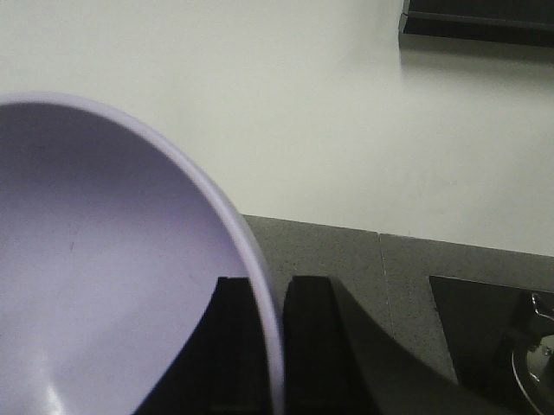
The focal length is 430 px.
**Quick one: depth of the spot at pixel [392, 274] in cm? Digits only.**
59

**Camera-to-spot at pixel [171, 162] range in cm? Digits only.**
12

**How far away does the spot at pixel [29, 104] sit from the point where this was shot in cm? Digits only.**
11

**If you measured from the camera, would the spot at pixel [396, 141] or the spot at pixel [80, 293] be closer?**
spot at pixel [80, 293]

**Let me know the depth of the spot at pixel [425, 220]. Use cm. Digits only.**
67

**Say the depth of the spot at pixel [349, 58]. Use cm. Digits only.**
58

